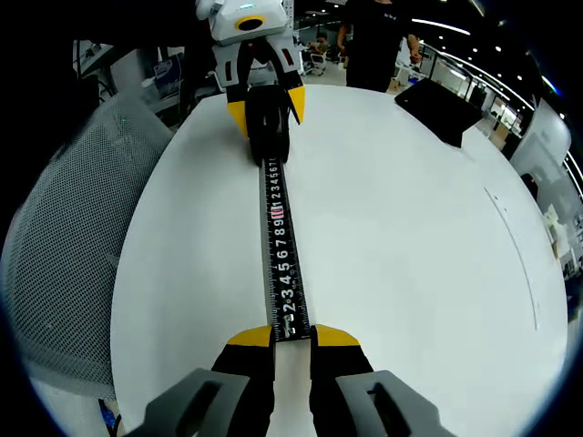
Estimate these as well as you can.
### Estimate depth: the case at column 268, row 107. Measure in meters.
0.178 meters.

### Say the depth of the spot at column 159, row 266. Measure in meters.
The spot at column 159, row 266 sits about 0.147 meters away.

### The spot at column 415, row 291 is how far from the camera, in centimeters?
I'd say 13.7 centimeters.

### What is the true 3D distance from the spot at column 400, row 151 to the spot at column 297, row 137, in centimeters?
About 15.3 centimeters.

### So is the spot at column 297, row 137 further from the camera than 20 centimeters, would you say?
yes

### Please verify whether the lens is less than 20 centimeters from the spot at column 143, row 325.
yes

